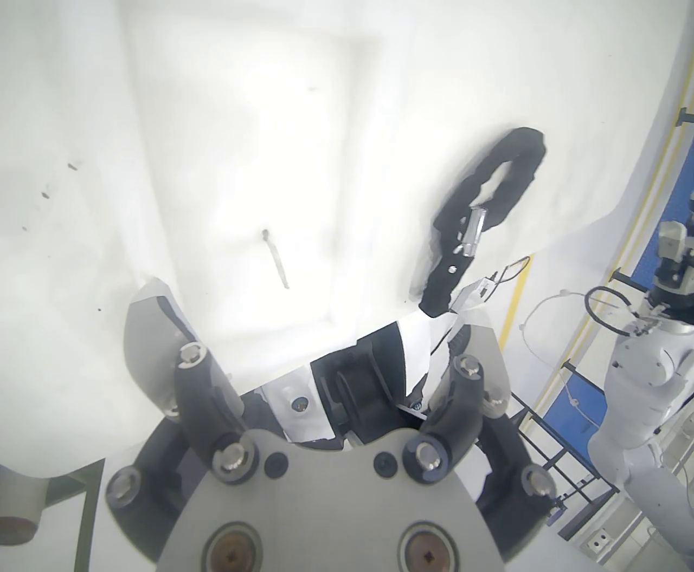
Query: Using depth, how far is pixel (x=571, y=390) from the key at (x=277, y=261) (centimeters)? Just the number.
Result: 467.3
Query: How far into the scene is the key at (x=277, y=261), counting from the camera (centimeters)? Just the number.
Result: 21.0
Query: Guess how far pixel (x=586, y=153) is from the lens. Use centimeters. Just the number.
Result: 34.5
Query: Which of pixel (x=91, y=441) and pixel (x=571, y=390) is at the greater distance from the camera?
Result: pixel (x=571, y=390)
